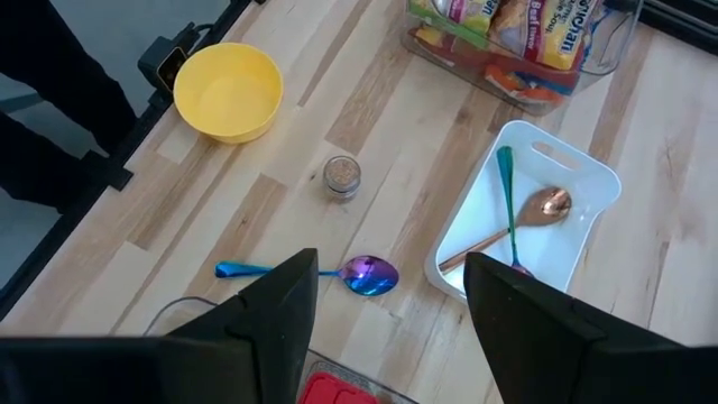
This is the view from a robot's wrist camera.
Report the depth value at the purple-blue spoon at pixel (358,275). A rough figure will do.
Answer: Approx. 40 centimetres.
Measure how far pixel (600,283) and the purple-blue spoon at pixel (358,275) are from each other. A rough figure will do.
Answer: Approx. 29 centimetres.
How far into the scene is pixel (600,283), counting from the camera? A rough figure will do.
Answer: Approx. 43 centimetres.
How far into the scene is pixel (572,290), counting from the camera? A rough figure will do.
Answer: Approx. 43 centimetres.
